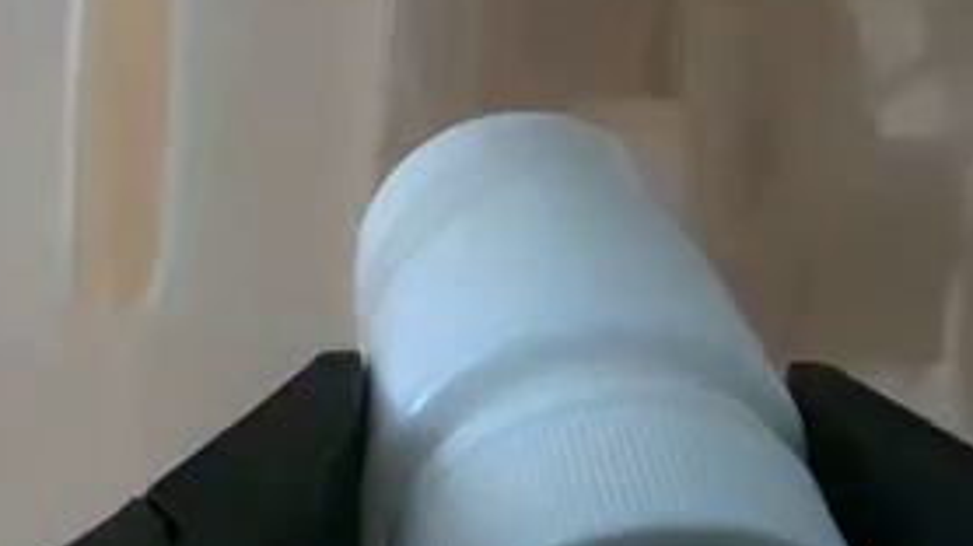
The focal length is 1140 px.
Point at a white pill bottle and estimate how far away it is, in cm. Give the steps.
Pixel: (568, 393)
Endpoints: (366, 486), (811, 474)
Apparent size = √((811 - 366)² + (486 - 474)²) = 445 px
True size ≈ 3.4 cm
Distance = focal length × true size / apparent size = 1140 × 3.4 / 445 = 8.7 cm
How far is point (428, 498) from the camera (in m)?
0.084
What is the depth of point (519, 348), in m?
0.090
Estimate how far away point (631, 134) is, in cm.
16.6
